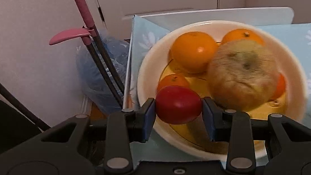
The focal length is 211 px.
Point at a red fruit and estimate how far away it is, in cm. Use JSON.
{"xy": [178, 104], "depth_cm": 14.1}
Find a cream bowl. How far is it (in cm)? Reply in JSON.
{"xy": [299, 74], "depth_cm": 22.8}
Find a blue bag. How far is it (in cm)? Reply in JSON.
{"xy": [87, 71], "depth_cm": 84.6}
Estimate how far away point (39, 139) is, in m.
0.07
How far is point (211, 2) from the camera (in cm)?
130.4
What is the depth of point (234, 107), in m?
0.18
